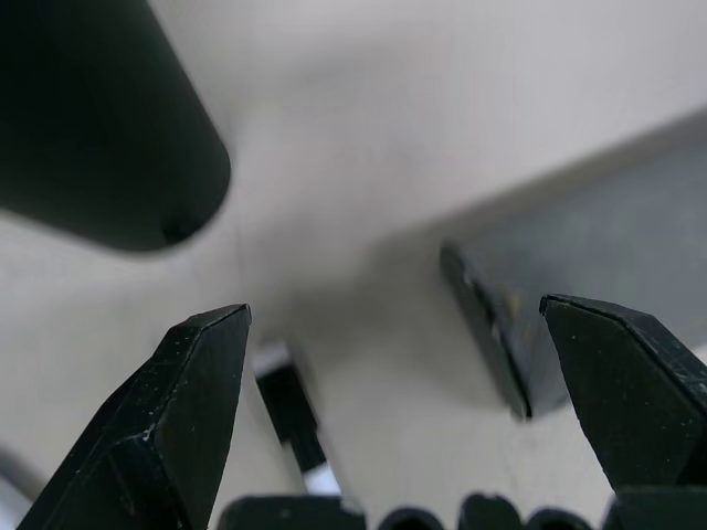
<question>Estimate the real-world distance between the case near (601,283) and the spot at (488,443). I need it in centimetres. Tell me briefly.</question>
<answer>Approximately 6.2 cm.</answer>
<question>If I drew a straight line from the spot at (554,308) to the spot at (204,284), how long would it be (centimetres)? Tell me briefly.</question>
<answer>Somewhere around 11.3 cm.</answer>
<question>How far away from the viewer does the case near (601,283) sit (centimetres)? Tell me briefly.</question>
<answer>Depth: 13.4 cm.</answer>
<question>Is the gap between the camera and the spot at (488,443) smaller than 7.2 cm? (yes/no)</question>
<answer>No.</answer>
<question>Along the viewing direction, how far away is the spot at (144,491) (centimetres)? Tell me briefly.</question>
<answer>Estimated at 6.1 cm.</answer>
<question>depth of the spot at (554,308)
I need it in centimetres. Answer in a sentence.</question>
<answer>I'd say 10.2 cm.</answer>
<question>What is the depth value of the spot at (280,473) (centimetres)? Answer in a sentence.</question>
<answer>It's roughly 13.9 cm from the lens.</answer>
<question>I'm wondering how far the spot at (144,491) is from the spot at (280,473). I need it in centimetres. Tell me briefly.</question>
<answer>Estimated: 8.5 cm.</answer>
